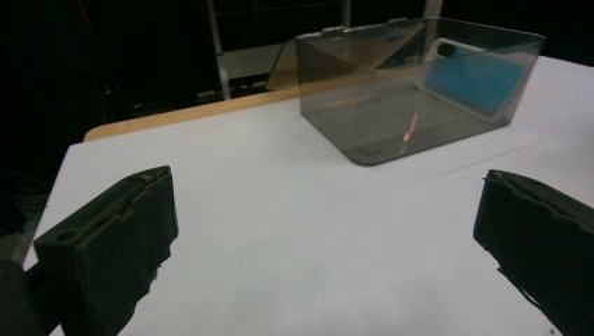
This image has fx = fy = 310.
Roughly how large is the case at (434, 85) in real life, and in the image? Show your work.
Real span ≈ 25.9 cm
Edges: (299, 102), (530, 74)
Span in pixels = √((530 − 299)² + (102 − 74)²) = 233 px
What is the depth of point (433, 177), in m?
0.290
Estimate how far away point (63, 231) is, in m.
0.058
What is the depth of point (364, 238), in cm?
23.3
